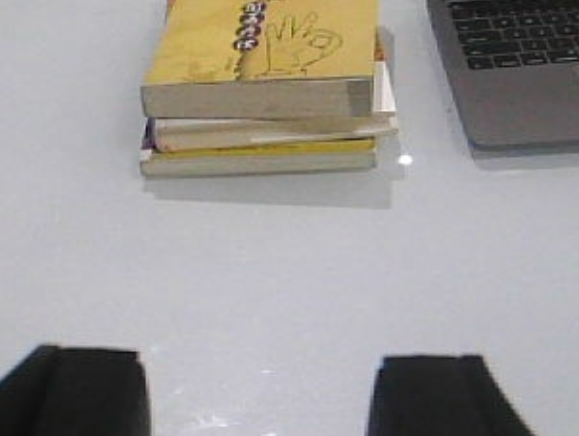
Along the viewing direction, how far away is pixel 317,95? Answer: 57.3 cm
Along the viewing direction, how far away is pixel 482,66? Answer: 67.6 cm
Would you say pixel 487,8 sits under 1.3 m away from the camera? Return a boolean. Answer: true
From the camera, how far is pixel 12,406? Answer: 9.7 cm
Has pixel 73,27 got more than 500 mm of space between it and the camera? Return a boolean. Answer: true
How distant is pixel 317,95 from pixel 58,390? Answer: 48.0 cm
